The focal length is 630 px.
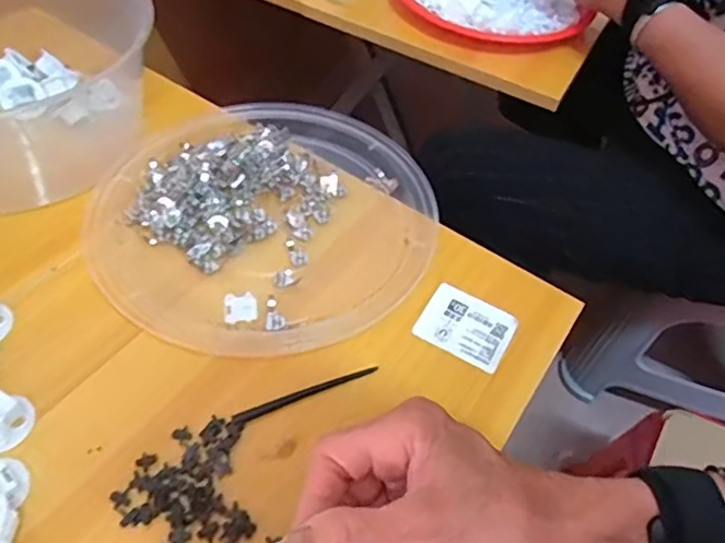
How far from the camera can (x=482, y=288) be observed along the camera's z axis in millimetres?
432

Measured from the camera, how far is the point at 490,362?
39.9cm

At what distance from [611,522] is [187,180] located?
350 millimetres

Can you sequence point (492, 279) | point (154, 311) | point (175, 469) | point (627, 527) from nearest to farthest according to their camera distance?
1. point (627, 527)
2. point (175, 469)
3. point (154, 311)
4. point (492, 279)

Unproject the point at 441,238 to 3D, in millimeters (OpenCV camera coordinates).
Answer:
(57, -24, 451)

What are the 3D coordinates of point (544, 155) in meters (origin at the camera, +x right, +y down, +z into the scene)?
(0.171, -0.109, 0.575)

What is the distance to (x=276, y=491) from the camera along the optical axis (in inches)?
13.45

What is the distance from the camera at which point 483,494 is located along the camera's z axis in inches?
9.79

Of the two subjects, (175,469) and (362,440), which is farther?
(175,469)

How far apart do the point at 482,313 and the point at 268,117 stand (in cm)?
23.8

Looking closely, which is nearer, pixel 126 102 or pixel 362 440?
pixel 362 440

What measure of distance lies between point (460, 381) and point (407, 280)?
0.260 ft

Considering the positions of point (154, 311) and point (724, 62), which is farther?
point (724, 62)

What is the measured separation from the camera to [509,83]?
23.10 inches

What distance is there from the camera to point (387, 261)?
439 mm

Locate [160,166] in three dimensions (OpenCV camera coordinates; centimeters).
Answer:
(-14.8, -7.8, 46.8)

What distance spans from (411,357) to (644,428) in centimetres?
38.4

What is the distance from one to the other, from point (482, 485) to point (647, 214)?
40.5 centimetres

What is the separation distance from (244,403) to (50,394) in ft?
0.347

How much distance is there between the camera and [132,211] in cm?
44.3

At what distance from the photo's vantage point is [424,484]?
259 millimetres

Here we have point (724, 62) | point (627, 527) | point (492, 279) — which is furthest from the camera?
point (724, 62)

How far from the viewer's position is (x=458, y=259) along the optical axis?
0.442 m
